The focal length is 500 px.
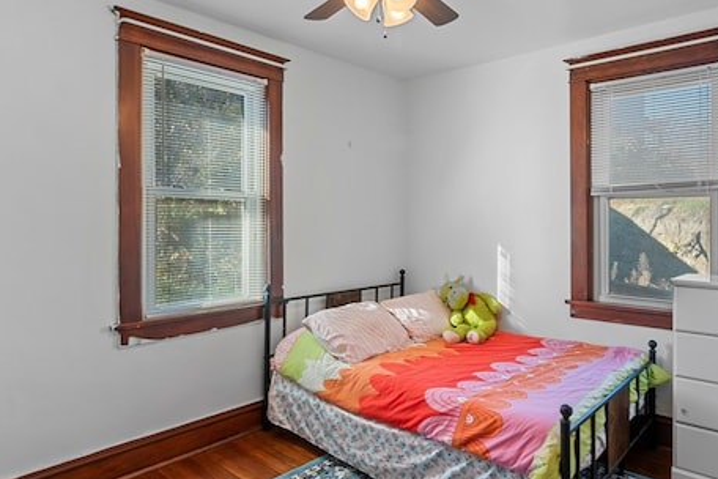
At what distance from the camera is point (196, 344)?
9.93 feet

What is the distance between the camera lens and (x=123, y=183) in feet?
8.92

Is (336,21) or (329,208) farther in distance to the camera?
(329,208)

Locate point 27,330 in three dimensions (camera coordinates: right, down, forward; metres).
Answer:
(-1.53, 0.42, 2.46)

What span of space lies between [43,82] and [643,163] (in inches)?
131

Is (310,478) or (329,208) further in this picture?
(329,208)

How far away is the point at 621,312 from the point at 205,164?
8.99ft

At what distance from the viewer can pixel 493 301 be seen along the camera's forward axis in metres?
3.64

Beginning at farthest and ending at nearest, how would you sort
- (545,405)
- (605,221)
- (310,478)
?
1. (605,221)
2. (310,478)
3. (545,405)

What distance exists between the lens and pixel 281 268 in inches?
134

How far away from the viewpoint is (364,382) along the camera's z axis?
263cm

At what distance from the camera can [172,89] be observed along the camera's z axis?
292 cm

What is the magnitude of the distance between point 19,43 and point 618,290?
3.56 meters

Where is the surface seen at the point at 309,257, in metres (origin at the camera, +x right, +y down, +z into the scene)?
(-0.34, 0.13, 3.57)

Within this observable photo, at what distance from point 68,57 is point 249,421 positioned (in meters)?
2.29

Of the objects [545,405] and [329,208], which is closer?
[545,405]

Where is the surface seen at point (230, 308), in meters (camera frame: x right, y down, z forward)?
(-0.79, 0.42, 3.16)

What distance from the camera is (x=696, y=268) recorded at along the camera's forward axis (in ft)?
9.20

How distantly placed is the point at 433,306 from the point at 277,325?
110 centimetres

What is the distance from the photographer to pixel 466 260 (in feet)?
12.7

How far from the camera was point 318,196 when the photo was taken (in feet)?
11.9

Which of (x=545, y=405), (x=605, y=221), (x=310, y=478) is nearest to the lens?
(x=545, y=405)

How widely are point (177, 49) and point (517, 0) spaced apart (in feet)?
6.29
